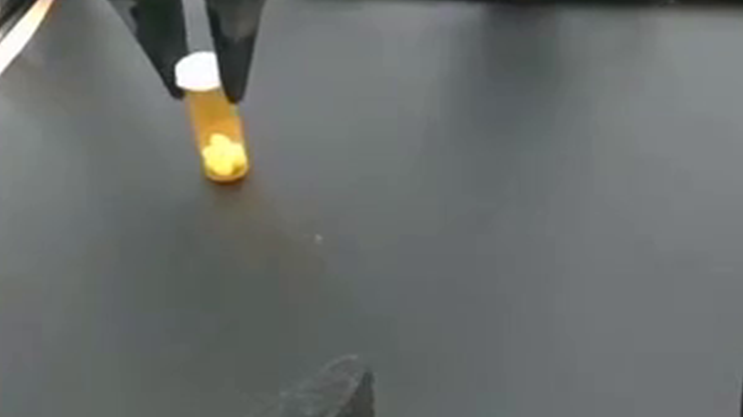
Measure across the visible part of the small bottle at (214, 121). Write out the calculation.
True size: about 6.6 cm
Edge pixels: (194, 56), (233, 180)
Size in pixels = sqrt((233 - 194)^2 + (180 - 56)^2) = 130 px
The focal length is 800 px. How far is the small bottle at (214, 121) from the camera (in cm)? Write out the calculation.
Distance = focal length * true size / size in pixels = 800 * 6.6 / 130 = 40.6 cm
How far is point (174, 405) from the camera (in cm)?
31.1
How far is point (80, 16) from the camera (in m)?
0.55
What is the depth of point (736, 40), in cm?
54.9
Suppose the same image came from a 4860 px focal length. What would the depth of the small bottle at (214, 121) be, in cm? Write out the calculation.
Distance = focal length * true size / size in pixels = 4860 * 6.6 / 130 = 246.7 cm
